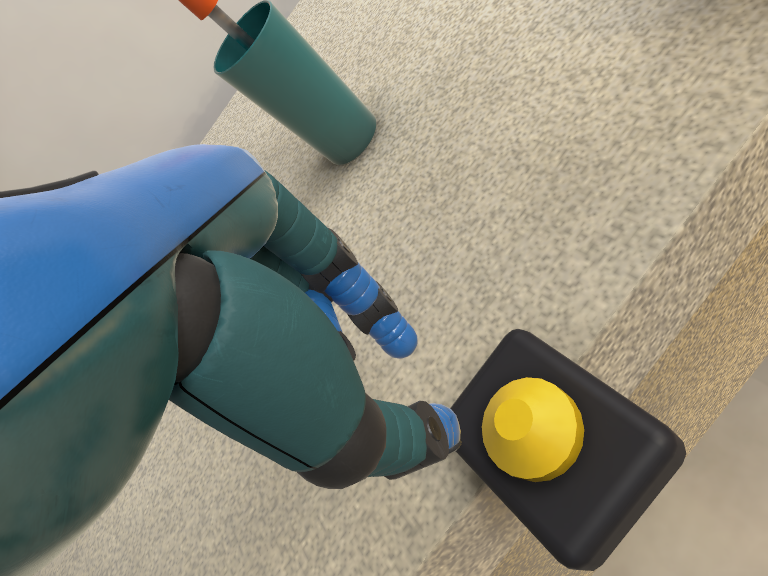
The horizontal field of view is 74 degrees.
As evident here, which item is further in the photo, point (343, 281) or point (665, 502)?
point (665, 502)

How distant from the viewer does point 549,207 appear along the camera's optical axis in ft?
1.00

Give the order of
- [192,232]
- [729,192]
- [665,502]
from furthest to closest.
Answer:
[665,502] > [729,192] > [192,232]

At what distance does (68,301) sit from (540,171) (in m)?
0.30

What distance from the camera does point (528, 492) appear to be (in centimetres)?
20.1

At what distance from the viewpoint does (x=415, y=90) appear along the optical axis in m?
0.45

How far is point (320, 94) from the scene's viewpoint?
16.11 inches

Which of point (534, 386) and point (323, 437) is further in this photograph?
point (534, 386)

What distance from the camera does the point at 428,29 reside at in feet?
1.56

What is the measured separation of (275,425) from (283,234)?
0.07m

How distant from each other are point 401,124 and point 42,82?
1.704 feet

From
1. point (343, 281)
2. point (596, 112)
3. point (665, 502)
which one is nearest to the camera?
point (343, 281)

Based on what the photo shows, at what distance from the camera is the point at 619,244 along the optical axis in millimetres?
268

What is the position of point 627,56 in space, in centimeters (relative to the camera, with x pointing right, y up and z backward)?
(15.1, 14.3, -31.6)

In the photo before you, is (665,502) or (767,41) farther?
(665,502)

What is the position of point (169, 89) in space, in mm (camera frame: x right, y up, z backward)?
(-309, 286, -736)

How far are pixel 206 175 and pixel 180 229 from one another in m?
0.02

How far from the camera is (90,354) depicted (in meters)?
0.06

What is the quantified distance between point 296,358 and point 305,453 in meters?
0.02

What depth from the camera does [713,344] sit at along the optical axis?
1.410 ft

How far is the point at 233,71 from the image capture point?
37.7 cm

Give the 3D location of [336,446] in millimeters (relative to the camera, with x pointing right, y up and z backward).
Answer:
(-9, -31, -101)

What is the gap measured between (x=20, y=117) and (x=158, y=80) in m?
0.18
